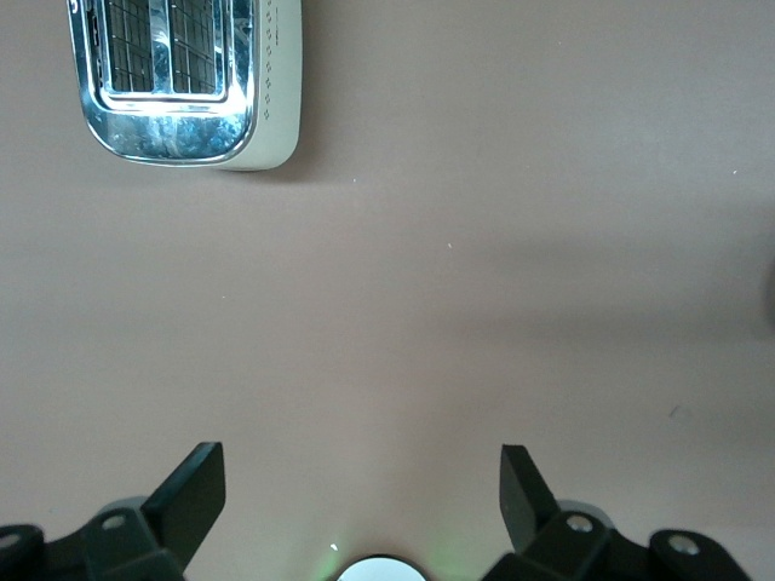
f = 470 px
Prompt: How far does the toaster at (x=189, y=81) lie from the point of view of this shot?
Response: approximately 39.5 cm

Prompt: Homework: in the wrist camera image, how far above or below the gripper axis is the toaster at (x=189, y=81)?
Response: 22.3 cm up

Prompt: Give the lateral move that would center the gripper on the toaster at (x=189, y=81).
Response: 16.1 cm to the left

